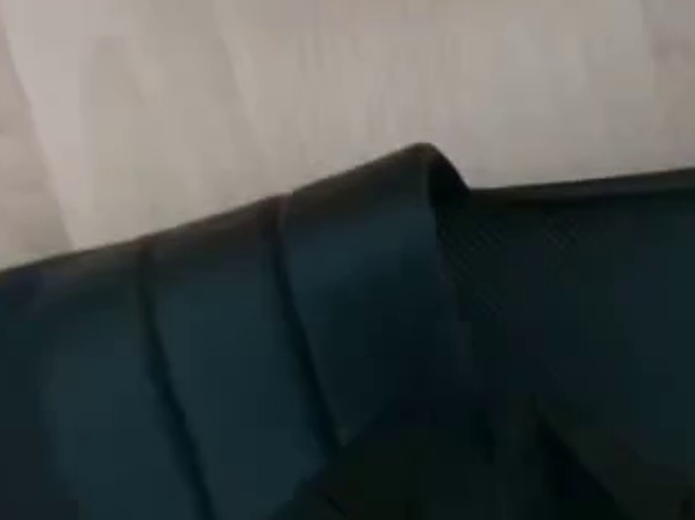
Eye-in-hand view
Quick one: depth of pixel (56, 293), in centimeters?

15.0

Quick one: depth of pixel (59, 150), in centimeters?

17.3

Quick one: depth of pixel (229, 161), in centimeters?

17.0

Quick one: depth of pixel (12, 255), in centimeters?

17.5

